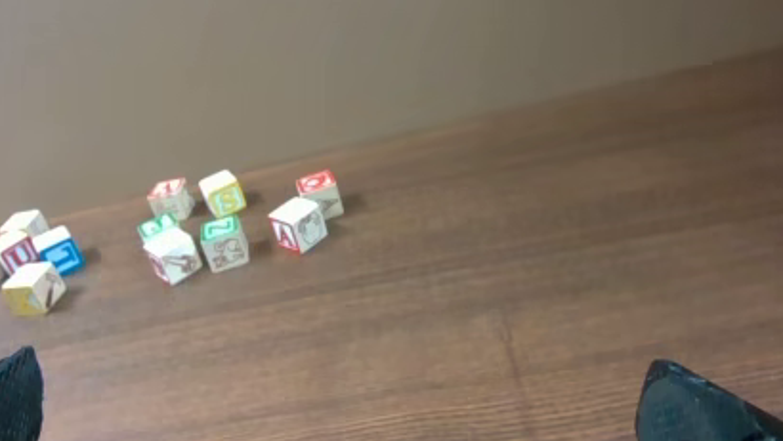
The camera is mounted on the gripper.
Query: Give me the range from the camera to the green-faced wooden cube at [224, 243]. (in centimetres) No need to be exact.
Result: 47 cm.
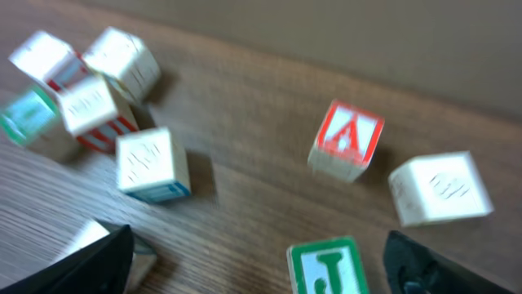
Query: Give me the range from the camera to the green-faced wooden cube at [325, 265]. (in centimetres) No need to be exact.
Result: 12 cm.
